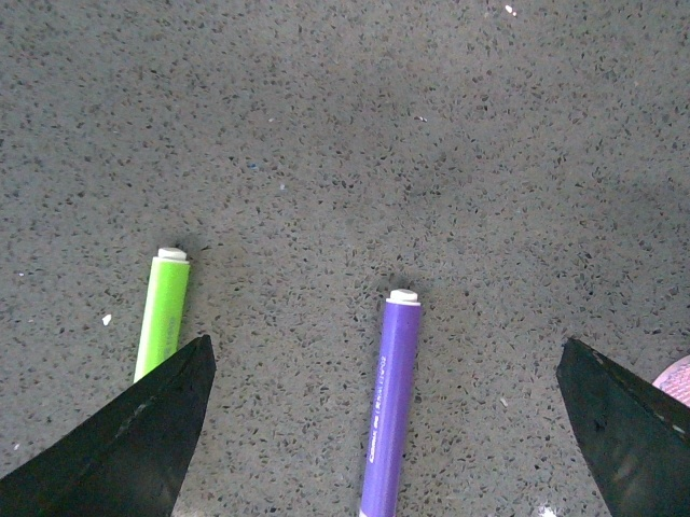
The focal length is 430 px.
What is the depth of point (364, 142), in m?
0.197
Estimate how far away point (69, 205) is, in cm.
19.6
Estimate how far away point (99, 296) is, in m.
0.194
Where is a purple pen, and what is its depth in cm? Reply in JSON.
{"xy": [390, 397], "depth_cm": 18.2}
